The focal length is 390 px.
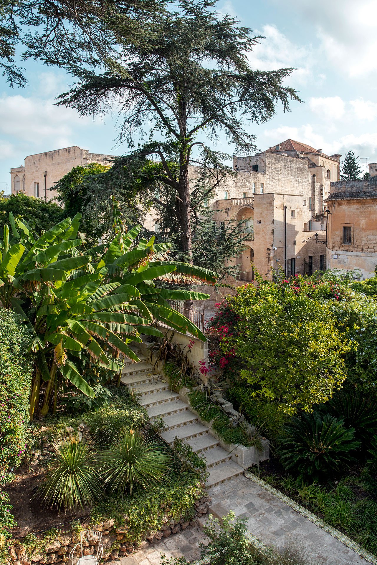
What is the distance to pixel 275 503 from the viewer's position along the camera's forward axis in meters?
7.63

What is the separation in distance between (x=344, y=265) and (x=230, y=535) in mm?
23949

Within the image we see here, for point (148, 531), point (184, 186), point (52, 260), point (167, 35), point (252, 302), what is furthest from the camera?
point (184, 186)

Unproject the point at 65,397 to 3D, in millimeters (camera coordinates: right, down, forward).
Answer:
(-2768, 2590, 8789)

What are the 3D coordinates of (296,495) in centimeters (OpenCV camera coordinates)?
(215, 427, 782)

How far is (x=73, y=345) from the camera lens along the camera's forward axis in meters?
7.01

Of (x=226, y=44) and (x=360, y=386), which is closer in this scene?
(x=360, y=386)

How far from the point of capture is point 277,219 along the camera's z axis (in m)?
29.3

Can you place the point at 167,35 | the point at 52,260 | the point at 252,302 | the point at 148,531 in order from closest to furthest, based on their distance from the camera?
the point at 148,531
the point at 52,260
the point at 252,302
the point at 167,35

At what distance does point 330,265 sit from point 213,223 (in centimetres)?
1566

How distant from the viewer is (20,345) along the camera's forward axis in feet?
22.4

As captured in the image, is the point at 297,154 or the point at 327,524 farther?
the point at 297,154

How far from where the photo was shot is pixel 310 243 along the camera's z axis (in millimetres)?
34781

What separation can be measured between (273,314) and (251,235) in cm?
2057

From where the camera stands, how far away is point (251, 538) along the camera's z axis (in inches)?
260

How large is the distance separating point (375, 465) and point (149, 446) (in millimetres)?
4668

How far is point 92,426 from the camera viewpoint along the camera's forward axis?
27.0 feet

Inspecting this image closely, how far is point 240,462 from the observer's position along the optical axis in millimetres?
8695

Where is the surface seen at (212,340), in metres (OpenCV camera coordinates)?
(0.64, 1.54, 10.39)

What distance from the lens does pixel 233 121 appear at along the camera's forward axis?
1384 cm

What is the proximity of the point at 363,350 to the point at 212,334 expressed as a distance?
3649 mm

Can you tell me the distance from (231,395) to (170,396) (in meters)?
1.60
